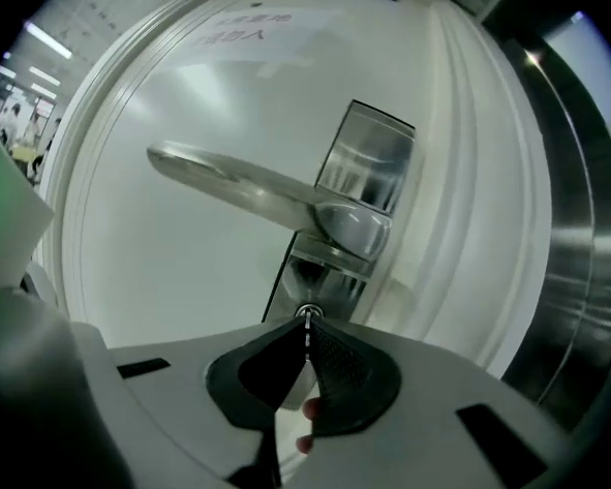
Input: camera to pixel (319, 263) distance pls
Output: Approximately 0.117 m.
Input: camera to pixel (401, 258) distance pls
Output: Approximately 0.114 m.
Input: camera to pixel (375, 297) distance pls
Output: Approximately 0.122 m.
Input: camera to pixel (316, 125) distance pls
Output: Approximately 0.122 m.
Input: camera to pixel (188, 189) distance pls
Output: Approximately 0.131 m.
Input: camera to pixel (246, 257) distance pls
Output: Approximately 0.131 m.
